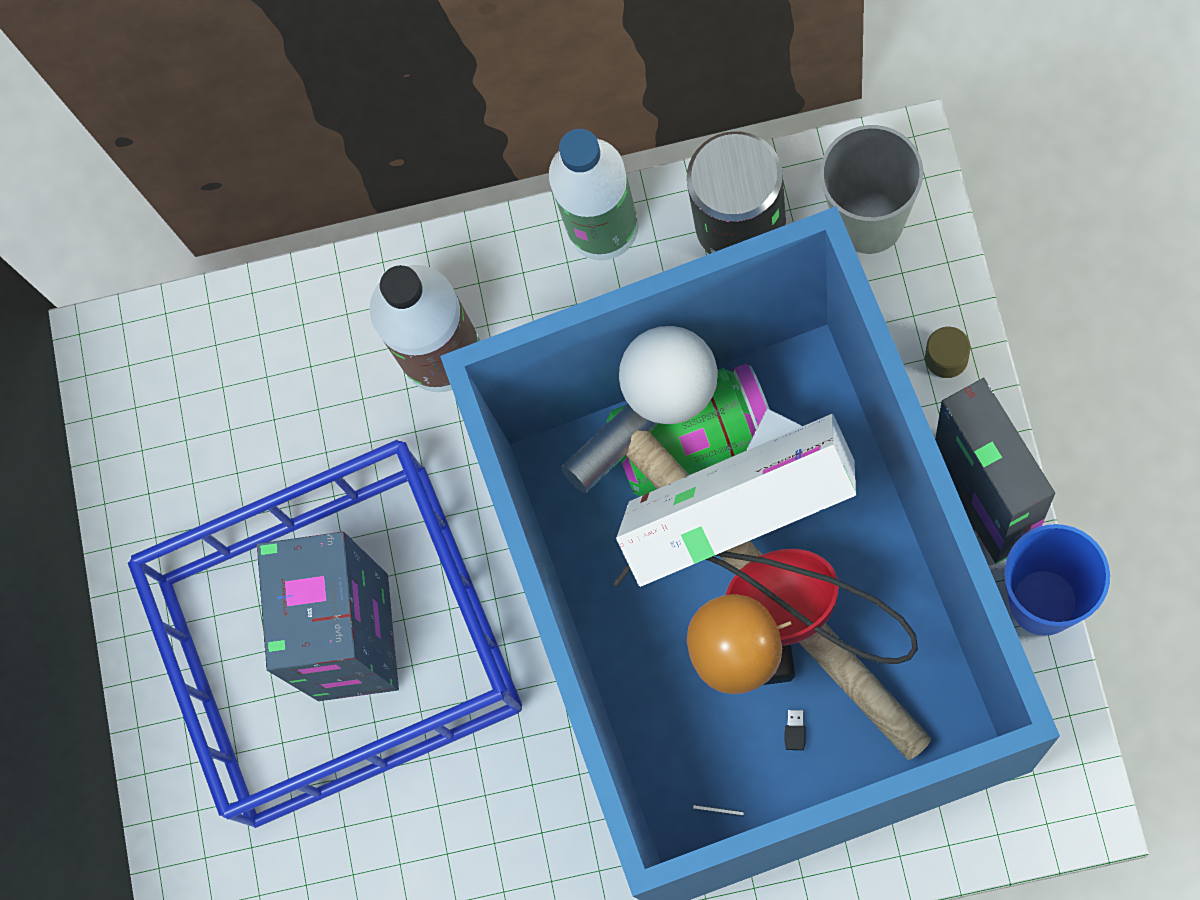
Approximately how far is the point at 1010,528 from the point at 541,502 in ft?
1.252

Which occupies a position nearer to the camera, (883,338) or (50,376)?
(883,338)

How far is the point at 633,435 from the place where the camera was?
1590 mm

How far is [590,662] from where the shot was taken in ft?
5.496

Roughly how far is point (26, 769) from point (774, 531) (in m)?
0.591

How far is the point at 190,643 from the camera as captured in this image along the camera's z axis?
1.706 meters

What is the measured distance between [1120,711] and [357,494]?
95.0 cm

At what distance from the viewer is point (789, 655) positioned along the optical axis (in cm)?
163.8

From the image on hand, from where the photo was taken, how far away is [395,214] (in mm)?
2494

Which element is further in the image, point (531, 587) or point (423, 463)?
point (423, 463)

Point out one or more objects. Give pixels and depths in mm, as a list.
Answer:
- bottle [593,196]: 1640 mm

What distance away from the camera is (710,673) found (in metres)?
1.487

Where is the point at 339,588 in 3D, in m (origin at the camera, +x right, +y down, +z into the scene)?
(-0.188, 0.100, 1.549)

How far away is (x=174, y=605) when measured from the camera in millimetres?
1715

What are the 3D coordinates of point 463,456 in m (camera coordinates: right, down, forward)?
(-0.110, 0.005, 1.732)

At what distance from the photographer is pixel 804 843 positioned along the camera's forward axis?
150.1 centimetres

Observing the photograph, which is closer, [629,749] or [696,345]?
[696,345]

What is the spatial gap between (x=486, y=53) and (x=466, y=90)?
79 millimetres
